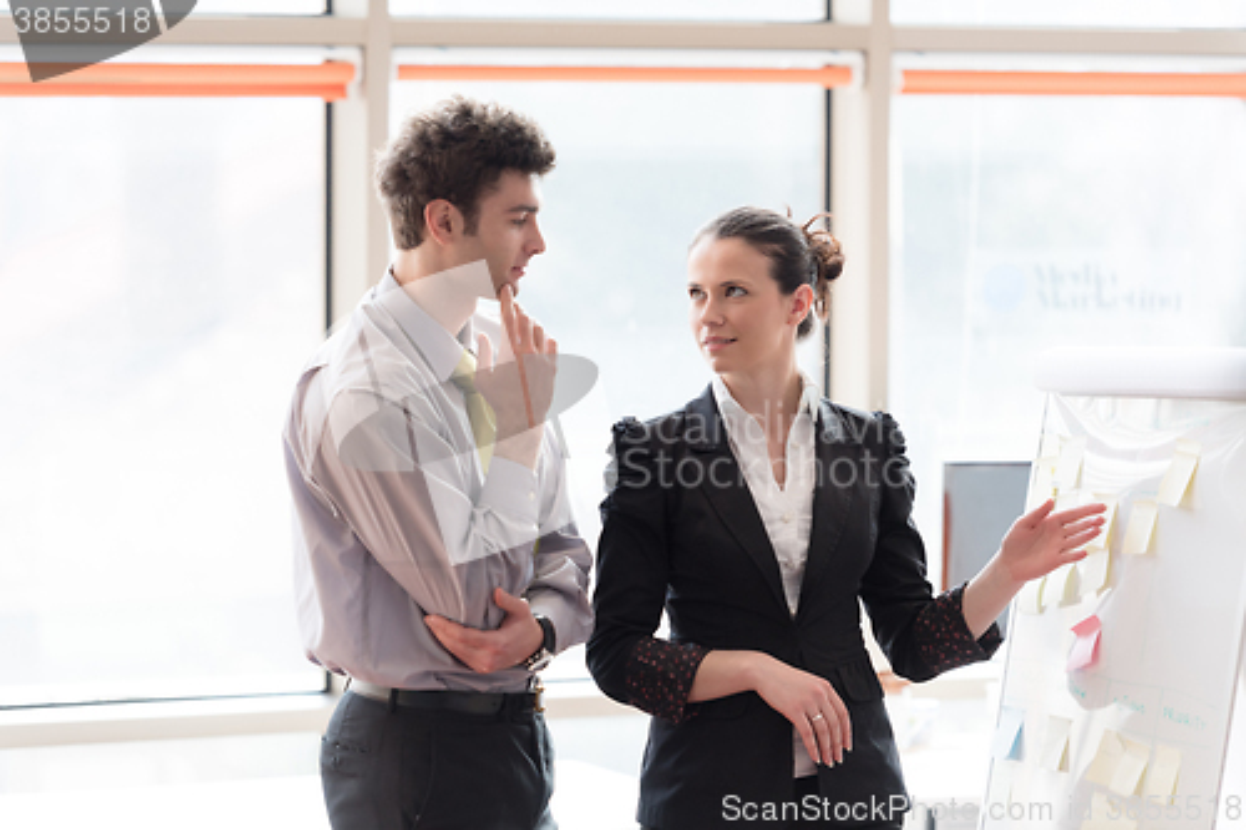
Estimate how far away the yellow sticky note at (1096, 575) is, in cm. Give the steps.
Opposite edges: (1095, 550), (1095, 594)
Physical size ≈ 6.3 cm
Apparent size = 594 - 550 = 44 px
Focal length ≈ 2970 px
Distance = focal length × physical size / apparent size = 2970 × 6.3 / 44 = 425.2 cm
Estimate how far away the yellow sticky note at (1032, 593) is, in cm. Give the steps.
Opposite edges: (1031, 580), (1031, 614)
Physical size ≈ 4.9 cm
Apparent size = 614 - 580 = 34 px
Distance = focal length × physical size / apparent size = 2970 × 4.9 / 34 = 428.0 cm
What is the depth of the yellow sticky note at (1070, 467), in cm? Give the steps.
Opposite edges: (1073, 436), (1065, 491)
Physical size ≈ 8.2 cm
Apparent size = √((1073 - 1065)² + (491 - 436)²) = 56 px
Distance = focal length × physical size / apparent size = 2970 × 8.2 / 56 = 434.9 cm
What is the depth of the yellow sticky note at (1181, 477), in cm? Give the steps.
Opposite edges: (1186, 440), (1171, 507)
Physical size ≈ 9.6 cm
Apparent size = √((1186 - 1171)² + (507 - 440)²) = 69 px
Distance = focal length × physical size / apparent size = 2970 × 9.6 / 69 = 413.2 cm
